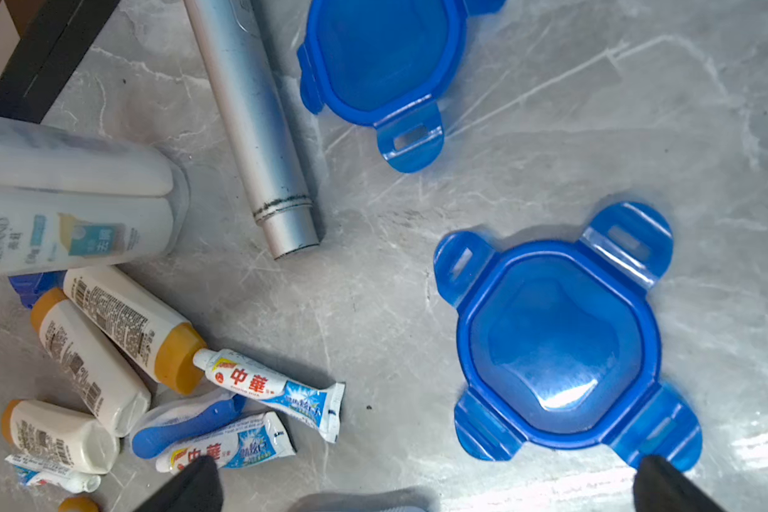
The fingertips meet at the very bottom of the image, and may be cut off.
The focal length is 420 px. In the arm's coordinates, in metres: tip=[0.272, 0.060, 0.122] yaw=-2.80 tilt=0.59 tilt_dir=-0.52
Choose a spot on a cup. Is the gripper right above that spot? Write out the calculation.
Cup: at (0, 191)
Where the gripper would land: (522, 352)
Error right in the image ≈ -0.230 m
Error up in the image ≈ 0.066 m
Image right, in the arm's axes = (cos(yaw), sin(yaw)) = (cos(-2.80), sin(-2.80)) = (-0.942, -0.335)
Image up, in the arm's axes = (-sin(yaw), cos(yaw)) = (0.335, -0.942)
Move = error right × image right + error up × image up = -0.230 × (-0.942, -0.335) + 0.066 × (0.335, -0.942) = (0.239, 0.015) m
New position = tip + move = (0.272, 0.060) + (0.239, 0.015) = (0.511, 0.075) m
Distance to move = √(0.239² + 0.015²) = 0.239 m
Lined up (within 0.02 m)? 0.239 ≥ 0.02, so no
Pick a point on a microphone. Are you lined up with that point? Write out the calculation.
Microphone: at (235, 59)
Where the gripper would land: (522, 352)
Error right in the image ≈ -0.145 m
Error up in the image ≈ 0.133 m
Image right, in the arm's axes = (cos(yaw), sin(yaw)) = (cos(-2.80), sin(-2.80)) = (-0.942, -0.335)
Image up, in the arm's axes = (-sin(yaw), cos(yaw)) = (0.335, -0.942)
Move = error right × image right + error up × image up = -0.145 × (-0.942, -0.335) + 0.133 × (0.335, -0.942) = (0.181, -0.077) m
New position = tip + move = (0.272, 0.060) + (0.181, -0.077) = (0.453, -0.017) m
Distance to move = √(0.181² + (-0.077)²) = 0.197 m
Lined up (within 0.02 m)? 0.197 ≥ 0.02, so no
